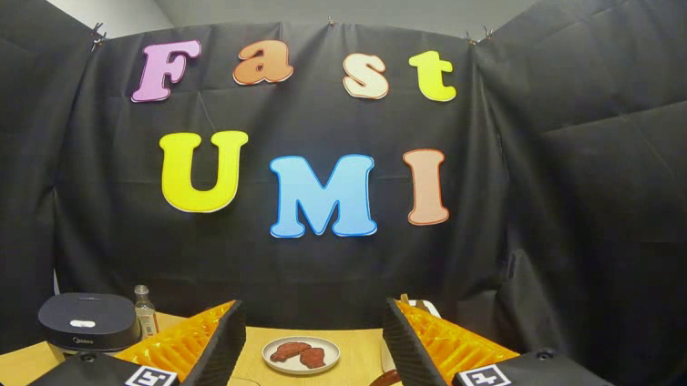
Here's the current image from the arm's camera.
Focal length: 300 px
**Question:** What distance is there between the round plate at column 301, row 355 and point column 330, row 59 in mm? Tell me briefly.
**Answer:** Approximately 1181 millimeters.

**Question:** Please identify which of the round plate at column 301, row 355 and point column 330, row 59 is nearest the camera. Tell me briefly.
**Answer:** The round plate at column 301, row 355, it seems.

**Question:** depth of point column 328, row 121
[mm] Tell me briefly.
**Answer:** Approximately 1029 millimeters.

